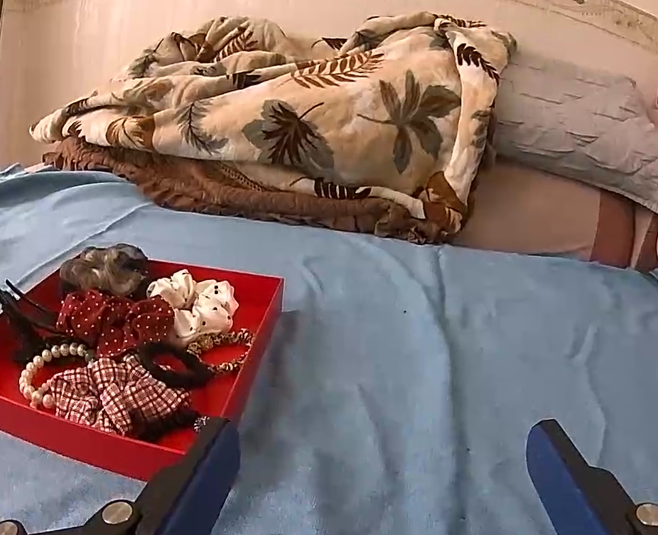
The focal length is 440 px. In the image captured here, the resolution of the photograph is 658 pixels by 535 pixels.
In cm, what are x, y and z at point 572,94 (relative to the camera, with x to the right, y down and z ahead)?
(43.5, -33.3, 67.0)

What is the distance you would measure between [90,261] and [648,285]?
796mm

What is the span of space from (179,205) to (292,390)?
47.7 cm

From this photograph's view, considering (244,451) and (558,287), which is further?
(558,287)

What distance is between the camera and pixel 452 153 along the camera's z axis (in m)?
0.627

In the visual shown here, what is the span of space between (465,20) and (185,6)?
0.669m

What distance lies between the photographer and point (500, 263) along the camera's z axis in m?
0.619

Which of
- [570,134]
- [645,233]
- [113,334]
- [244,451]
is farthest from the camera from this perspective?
[645,233]

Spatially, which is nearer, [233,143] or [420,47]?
[233,143]

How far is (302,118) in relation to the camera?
0.626 meters

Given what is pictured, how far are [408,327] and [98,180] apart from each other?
2.014 feet

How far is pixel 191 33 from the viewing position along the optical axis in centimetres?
88.1

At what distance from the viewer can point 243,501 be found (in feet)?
0.727

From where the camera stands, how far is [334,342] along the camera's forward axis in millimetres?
391

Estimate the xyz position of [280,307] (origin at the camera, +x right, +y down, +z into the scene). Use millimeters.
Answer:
(-48, 38, 423)

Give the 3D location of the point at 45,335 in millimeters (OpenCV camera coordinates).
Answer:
(-242, 51, 309)

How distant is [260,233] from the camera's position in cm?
62.1

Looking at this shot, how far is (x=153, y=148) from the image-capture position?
0.677 metres

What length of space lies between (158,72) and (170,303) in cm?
72.2

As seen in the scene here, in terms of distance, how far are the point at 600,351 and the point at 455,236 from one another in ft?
1.090

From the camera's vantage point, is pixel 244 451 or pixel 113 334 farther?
pixel 113 334

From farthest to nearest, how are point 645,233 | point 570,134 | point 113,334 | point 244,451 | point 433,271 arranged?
point 645,233 → point 570,134 → point 433,271 → point 113,334 → point 244,451

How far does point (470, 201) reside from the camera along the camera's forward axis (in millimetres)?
678
